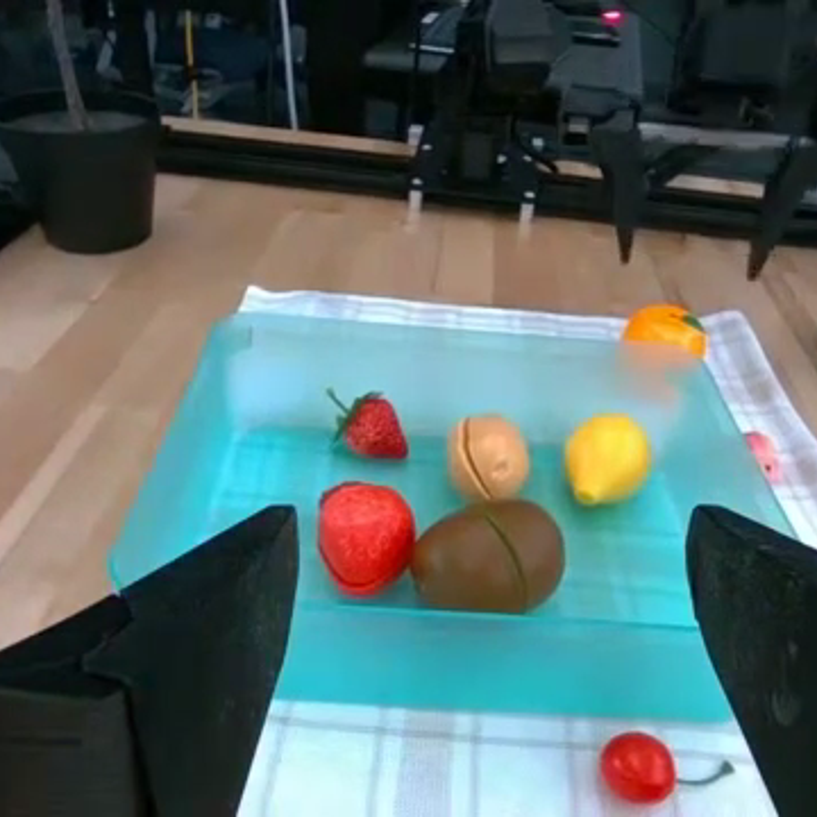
- Pretend the robot grabs the lemon and brings it to the strawberry at (x=368, y=423). Does the gripper carry it left or right in the frame?
= left
- Would the lemon turn out too wide for fingers spreading to 7.8cm?
= no
- Versus the red fruit at (x=368, y=520), is the lemon further right or further left in the image?
= right
